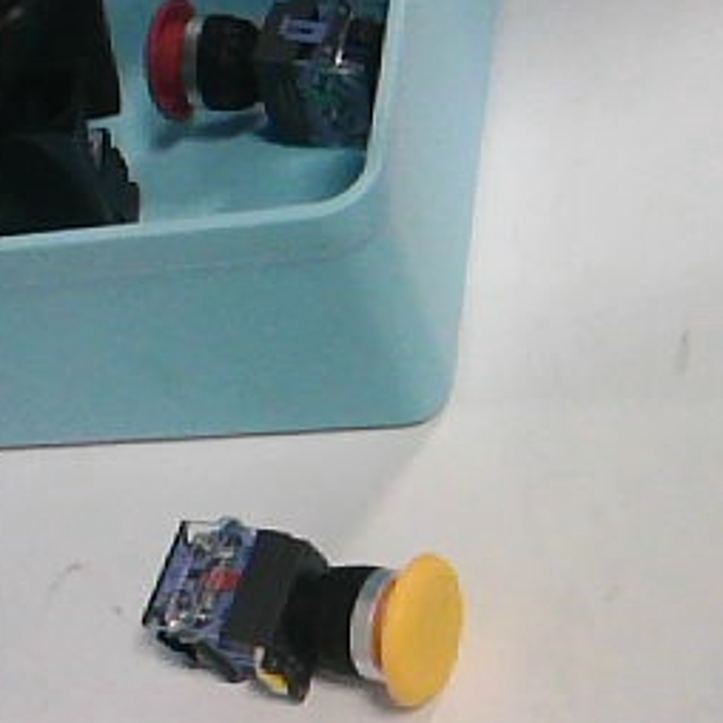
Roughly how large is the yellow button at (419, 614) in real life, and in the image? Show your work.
Real size: about 3.5 cm
Edges: (419, 556), (419, 704)
Size in pixels = 704 - 556 = 148 px
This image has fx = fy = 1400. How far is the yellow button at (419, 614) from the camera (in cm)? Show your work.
Distance = focal length * real size / size in pixels = 1400 * 3.5 / 148 = 33.1 cm
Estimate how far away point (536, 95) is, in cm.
41.4
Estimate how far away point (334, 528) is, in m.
0.366
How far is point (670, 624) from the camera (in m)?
0.325
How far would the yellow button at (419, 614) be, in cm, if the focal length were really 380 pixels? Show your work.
Distance = focal length * real size / size in pixels = 380 * 3.5 / 148 = 9.0 cm
